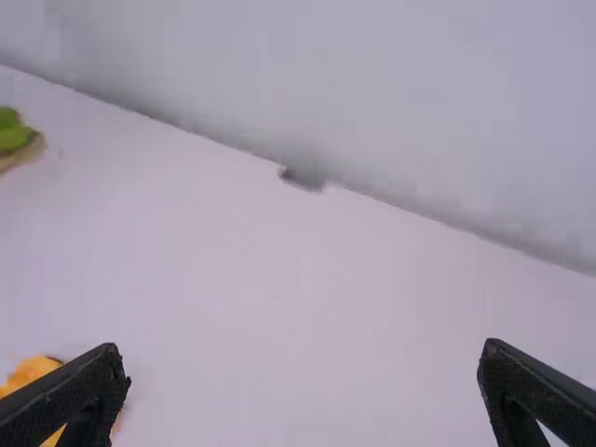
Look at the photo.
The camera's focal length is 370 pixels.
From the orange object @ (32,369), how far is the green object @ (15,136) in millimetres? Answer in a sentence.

My estimate is 355 mm.

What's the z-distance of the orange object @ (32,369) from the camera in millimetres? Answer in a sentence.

It's about 294 mm away.

